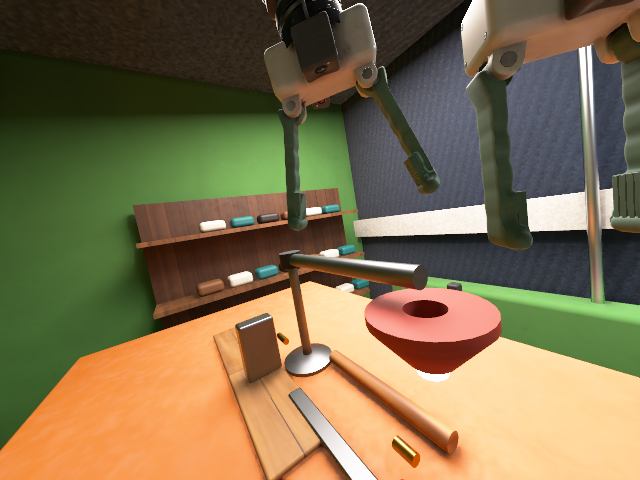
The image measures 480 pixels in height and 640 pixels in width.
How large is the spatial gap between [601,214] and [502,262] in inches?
22.65

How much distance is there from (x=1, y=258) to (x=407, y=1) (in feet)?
9.766

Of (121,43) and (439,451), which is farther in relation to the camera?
(121,43)

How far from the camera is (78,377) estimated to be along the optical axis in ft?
2.697

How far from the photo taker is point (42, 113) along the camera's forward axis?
4.668 feet

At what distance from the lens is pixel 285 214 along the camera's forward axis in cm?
195.3

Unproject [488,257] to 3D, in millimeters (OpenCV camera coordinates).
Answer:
(1282, 133, 1711)

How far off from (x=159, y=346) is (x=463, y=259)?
6.903 feet

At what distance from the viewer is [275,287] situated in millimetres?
2100

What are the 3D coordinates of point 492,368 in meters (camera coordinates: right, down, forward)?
(0.417, 0.311, 0.544)

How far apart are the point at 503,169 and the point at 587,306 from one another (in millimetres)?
1720

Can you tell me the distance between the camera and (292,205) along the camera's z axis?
0.241 meters

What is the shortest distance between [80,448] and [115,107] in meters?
2.017

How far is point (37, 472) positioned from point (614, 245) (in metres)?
2.336

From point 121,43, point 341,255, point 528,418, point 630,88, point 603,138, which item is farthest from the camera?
point 341,255

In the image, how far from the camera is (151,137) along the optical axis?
1.718 meters

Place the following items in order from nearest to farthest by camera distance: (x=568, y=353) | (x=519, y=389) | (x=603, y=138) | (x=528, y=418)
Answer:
1. (x=528, y=418)
2. (x=519, y=389)
3. (x=603, y=138)
4. (x=568, y=353)

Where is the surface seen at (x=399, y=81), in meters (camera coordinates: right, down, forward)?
(0.720, -1.435, 2.037)

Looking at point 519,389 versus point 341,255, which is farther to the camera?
point 341,255

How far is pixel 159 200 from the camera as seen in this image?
1.741 meters

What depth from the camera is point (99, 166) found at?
156.1 cm

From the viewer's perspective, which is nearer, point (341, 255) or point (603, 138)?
point (603, 138)

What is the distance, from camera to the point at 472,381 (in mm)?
516
